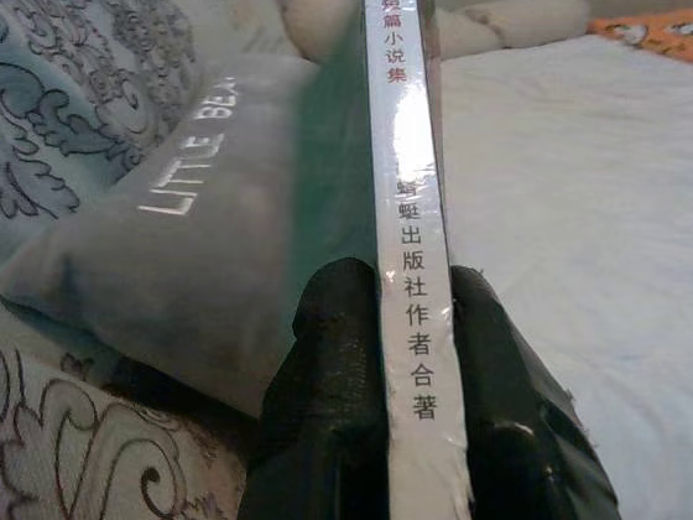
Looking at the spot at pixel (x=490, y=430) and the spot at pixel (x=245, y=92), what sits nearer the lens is the spot at pixel (x=490, y=430).
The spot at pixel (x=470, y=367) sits 6.4 cm from the camera.
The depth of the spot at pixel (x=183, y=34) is 50.4 cm.
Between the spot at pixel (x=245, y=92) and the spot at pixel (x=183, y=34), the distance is 22.4 cm.
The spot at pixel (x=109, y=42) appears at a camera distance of 35.6 cm.
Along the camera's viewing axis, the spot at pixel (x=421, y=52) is 9.4 cm out.
